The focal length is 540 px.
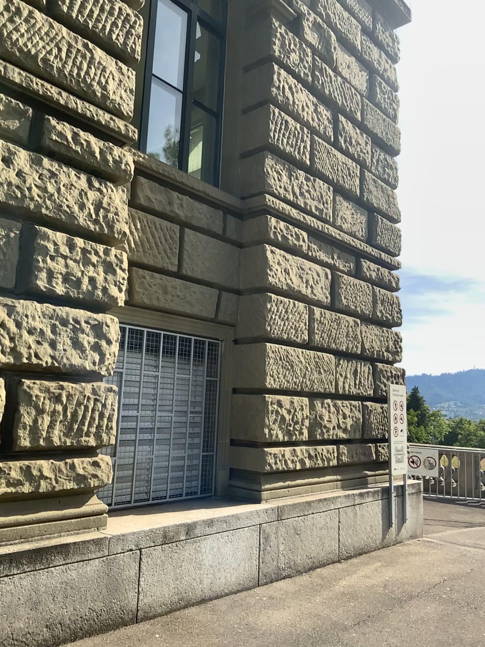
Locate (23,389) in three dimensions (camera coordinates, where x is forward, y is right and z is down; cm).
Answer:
(342, -138, 46)

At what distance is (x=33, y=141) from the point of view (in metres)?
3.65

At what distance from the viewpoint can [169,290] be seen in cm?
498

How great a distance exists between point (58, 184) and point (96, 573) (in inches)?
103

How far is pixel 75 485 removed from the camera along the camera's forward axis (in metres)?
3.61

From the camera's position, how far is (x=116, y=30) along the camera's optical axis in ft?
14.0

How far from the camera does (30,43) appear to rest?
3.65 metres

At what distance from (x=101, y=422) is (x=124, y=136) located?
222 cm

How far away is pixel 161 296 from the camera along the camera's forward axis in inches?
192

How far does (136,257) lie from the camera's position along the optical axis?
4551 mm

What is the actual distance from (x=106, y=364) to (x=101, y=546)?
1.21m

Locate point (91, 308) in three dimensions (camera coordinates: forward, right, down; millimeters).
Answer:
(3832, -1067, -58)

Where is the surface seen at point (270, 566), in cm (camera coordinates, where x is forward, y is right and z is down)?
(475, 25, 219)

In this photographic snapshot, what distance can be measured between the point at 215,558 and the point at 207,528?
25cm

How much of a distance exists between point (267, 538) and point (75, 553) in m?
1.90

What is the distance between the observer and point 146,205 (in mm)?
4719

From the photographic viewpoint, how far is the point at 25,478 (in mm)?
3389
